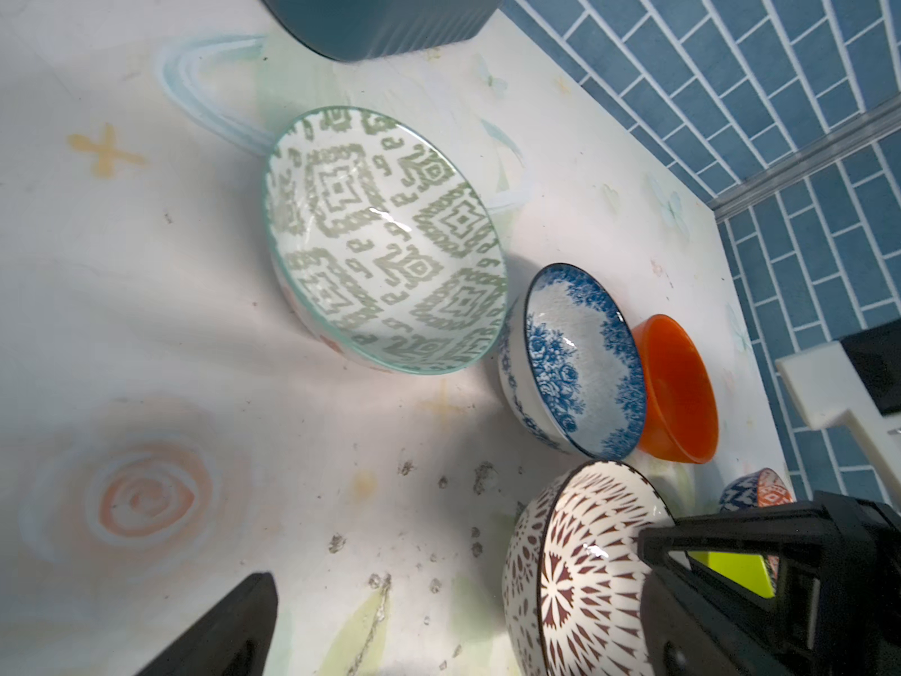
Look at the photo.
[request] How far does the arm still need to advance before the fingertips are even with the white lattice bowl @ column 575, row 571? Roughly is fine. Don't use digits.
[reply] Eight centimetres
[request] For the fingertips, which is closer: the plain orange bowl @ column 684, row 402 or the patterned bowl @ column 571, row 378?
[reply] The patterned bowl
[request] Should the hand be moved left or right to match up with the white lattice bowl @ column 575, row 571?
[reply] Right
